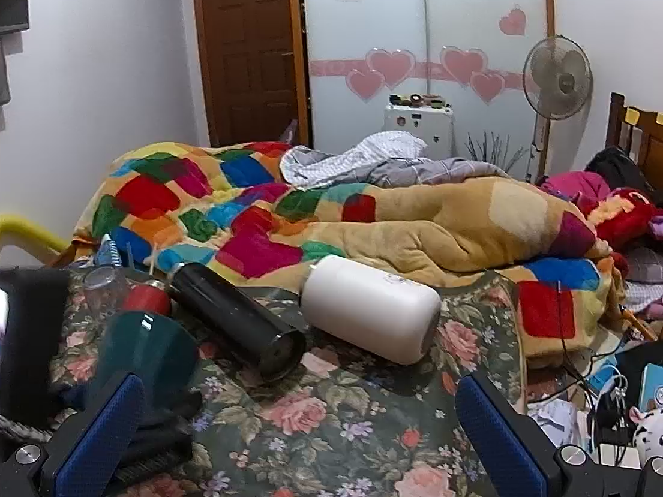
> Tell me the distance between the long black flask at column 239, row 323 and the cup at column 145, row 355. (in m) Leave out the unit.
0.160
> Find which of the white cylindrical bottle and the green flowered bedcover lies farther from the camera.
white cylindrical bottle
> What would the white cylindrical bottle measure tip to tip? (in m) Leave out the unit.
0.140
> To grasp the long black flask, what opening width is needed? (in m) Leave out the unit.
0.058
